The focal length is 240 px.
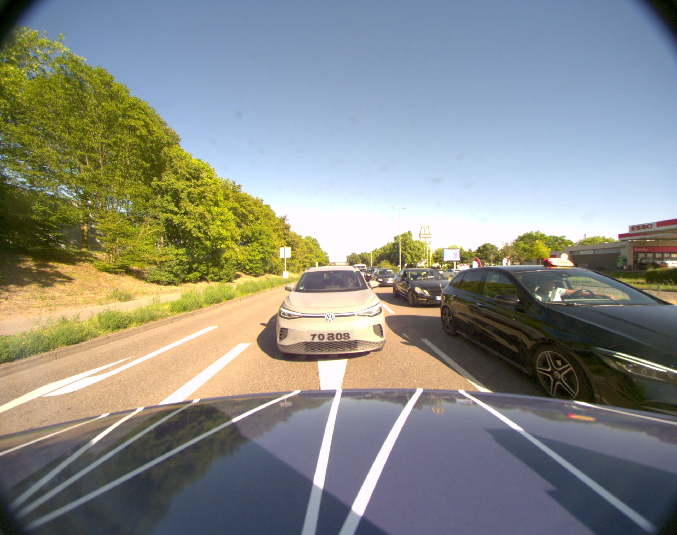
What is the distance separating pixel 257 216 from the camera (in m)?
33.5

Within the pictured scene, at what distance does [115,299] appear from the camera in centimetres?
1042

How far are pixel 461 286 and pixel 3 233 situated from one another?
57.5 ft

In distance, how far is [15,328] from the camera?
6.46 meters

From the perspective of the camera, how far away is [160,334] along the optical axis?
6741 mm

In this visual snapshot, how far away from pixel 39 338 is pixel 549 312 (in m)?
10.5

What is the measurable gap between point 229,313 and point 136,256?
11440 millimetres

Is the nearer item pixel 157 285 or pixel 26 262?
pixel 26 262

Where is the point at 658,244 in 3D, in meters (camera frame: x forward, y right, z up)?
(34.26, 45.99, 3.66)

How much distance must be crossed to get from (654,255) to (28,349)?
60.4 meters

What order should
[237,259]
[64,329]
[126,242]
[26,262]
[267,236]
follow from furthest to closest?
[267,236] > [237,259] > [126,242] > [26,262] > [64,329]

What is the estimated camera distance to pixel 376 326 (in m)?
3.70

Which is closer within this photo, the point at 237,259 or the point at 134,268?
the point at 134,268

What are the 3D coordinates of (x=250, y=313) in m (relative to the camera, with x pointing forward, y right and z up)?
(9.45, -3.54, -1.73)

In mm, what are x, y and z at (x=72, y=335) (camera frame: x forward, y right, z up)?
(5011, -5630, -1376)

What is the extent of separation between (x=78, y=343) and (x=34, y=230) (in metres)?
9.72

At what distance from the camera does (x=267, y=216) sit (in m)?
33.7

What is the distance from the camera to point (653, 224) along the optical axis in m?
26.3

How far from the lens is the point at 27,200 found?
1051 cm

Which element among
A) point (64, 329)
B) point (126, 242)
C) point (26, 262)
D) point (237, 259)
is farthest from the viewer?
point (237, 259)

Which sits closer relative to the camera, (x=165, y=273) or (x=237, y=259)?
(x=165, y=273)

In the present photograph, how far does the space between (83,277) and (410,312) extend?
15399 millimetres

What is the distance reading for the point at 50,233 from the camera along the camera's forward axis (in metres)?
10.4
